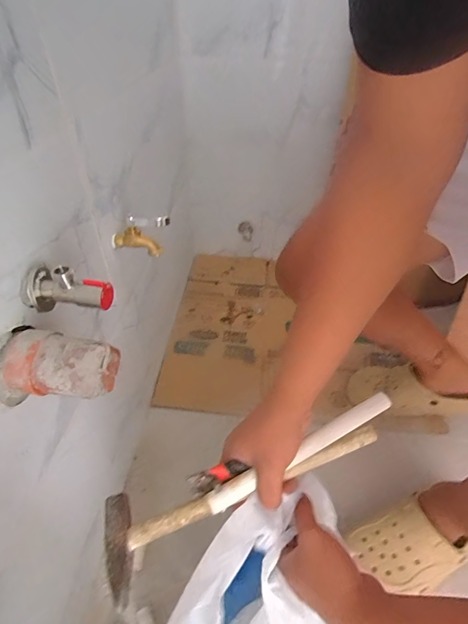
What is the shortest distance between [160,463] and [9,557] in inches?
10.47

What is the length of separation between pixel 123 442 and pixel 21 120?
0.565 meters

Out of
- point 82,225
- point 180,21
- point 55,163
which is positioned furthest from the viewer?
point 180,21

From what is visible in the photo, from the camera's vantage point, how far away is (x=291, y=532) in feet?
1.252

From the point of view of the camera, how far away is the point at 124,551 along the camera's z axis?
1.174 ft

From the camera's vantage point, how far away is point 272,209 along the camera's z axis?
1103 millimetres

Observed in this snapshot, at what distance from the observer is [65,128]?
37.2 cm

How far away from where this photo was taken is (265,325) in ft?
3.205

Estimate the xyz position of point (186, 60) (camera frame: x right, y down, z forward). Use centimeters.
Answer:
(-11.0, -57.9, 77.7)

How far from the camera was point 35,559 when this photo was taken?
525 millimetres

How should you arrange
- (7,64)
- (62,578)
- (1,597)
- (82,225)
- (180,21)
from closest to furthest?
(7,64) < (82,225) < (1,597) < (62,578) < (180,21)

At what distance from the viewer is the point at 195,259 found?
1.173 meters

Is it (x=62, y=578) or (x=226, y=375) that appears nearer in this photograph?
(x=62, y=578)

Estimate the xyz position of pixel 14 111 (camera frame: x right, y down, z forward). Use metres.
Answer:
(-0.189, -0.173, 0.294)

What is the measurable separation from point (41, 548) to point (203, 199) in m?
0.899

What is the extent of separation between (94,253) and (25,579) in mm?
476

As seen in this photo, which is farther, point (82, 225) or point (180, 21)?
point (180, 21)

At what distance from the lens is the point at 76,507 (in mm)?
586

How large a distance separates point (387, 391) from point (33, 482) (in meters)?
0.701

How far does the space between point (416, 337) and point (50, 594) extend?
72.1cm

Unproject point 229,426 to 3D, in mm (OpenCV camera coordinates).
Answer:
(-9, 252, 767)

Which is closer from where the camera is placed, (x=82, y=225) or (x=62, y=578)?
(x=82, y=225)

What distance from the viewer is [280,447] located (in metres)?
0.357
